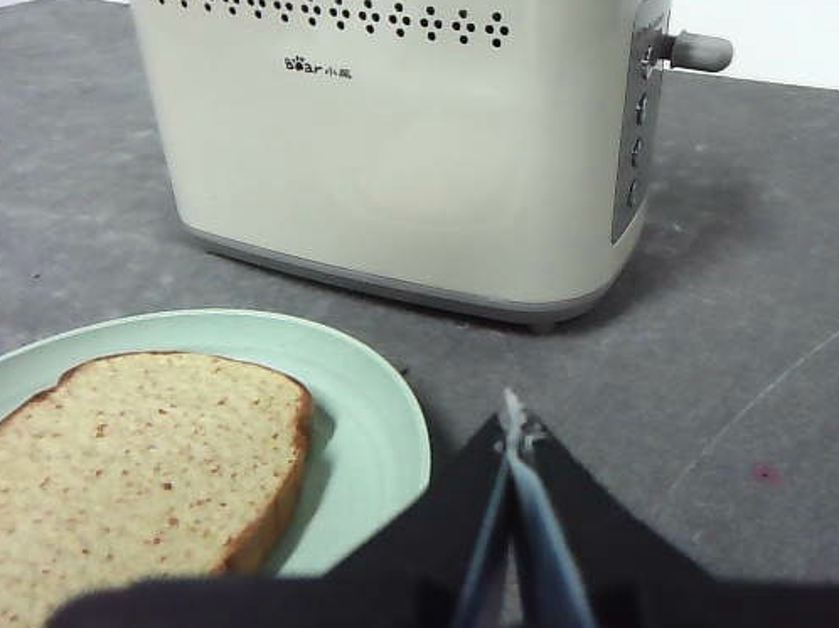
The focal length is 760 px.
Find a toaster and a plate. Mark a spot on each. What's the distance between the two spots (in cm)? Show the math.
Toaster: pixel (405, 86), depth ~ 30.9 cm
Plate: pixel (368, 465), depth ~ 28.8 cm
Gap across the image ~ 15.0 cm
Depth gap = 30.9 - 28.8 = 2.1 cm
Straight-line distance = sqrt(gap across the image**2 + depth gap**2) = sqrt(15.0**2 + 2.1**2) = 15.1 cm
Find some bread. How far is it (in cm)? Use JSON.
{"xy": [157, 463], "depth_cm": 26.2}
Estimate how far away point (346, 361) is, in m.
0.316
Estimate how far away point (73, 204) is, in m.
0.471
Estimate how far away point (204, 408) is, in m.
0.289
